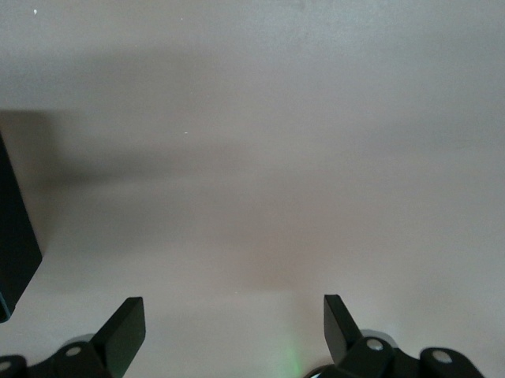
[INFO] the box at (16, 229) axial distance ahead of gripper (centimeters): 22.2
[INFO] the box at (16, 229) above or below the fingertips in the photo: above
